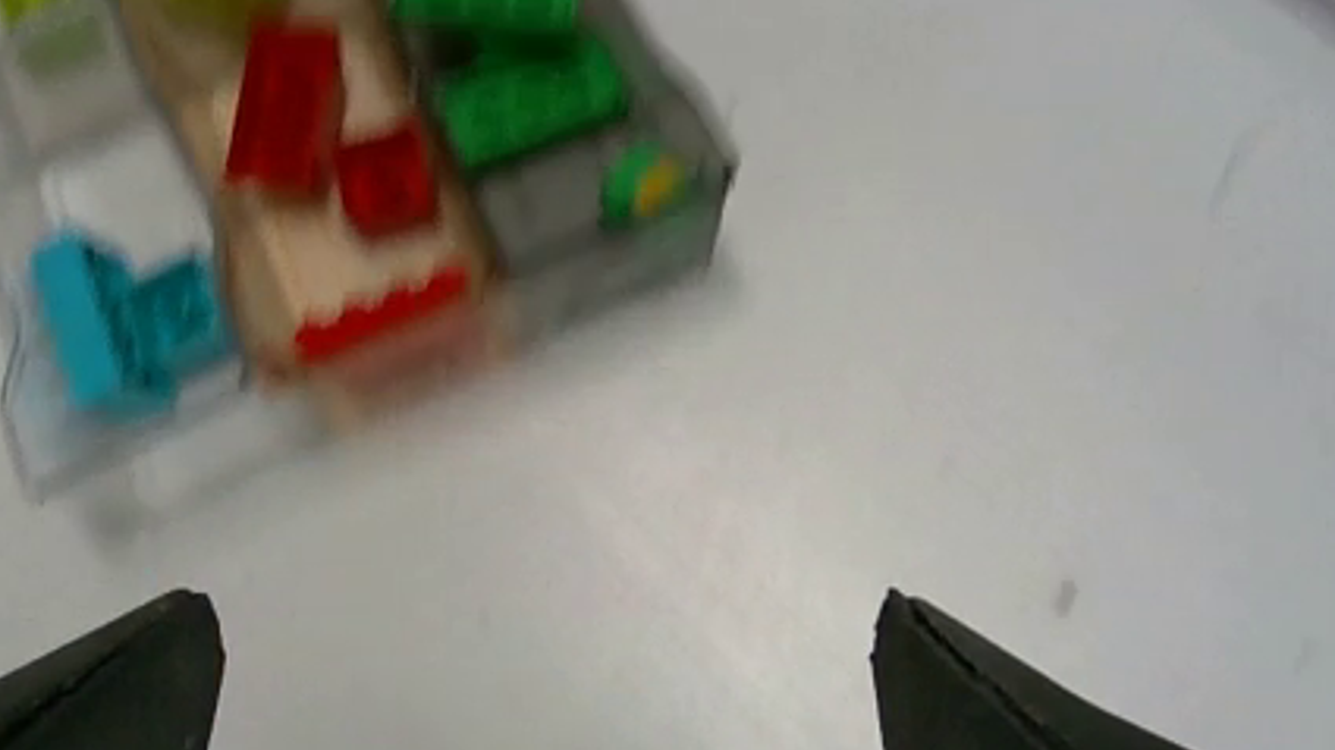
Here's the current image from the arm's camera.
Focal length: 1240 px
Prompt: For a person standing where the camera is and facing the same way, which hand, left or right, is nearer to the red lego located at (293, 83)?
Response: left

Prompt: Relative to the red lego located at (293, 83), is the camera's pointing error a leftward one?
Response: no

